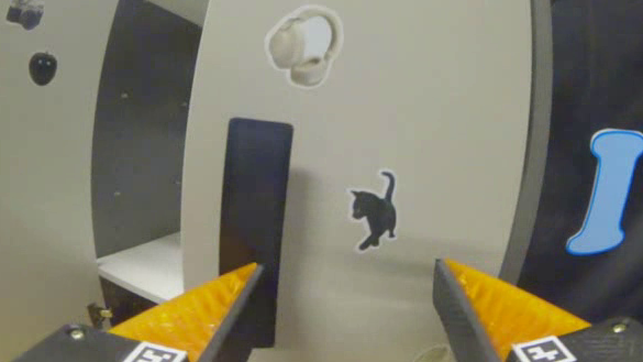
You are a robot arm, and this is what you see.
What's the z-distance of point (144, 108) from the camera?

18.5 inches

What's the z-distance of point (410, 15) from the camera?

8.0 inches

Using depth, how far is point (556, 89) from point (144, 108)?

28.7 inches

Find the distance between point (571, 112) and the camera.

21.7 inches

